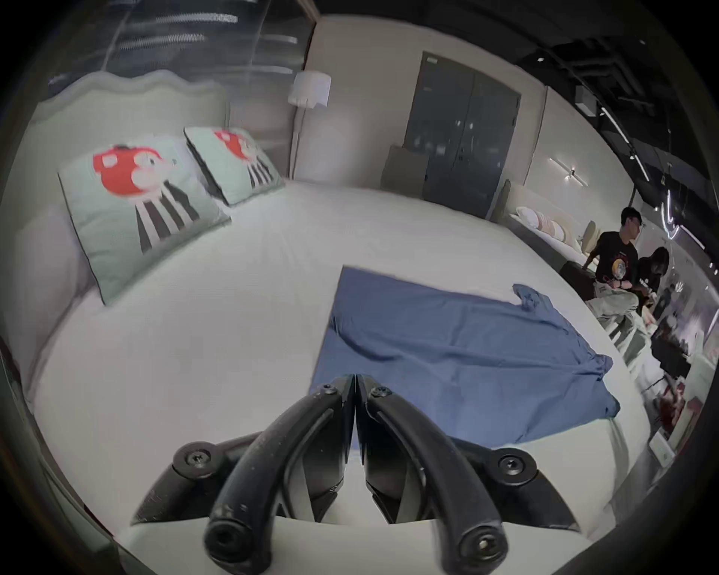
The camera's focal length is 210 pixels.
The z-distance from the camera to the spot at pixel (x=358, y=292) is 14 in.
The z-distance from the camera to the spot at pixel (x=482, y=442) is 7 in.
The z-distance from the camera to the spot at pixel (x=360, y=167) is 93 in.
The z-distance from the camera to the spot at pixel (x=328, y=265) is 16 in.
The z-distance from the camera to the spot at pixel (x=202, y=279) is 13 in.
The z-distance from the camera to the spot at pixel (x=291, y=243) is 19 in.
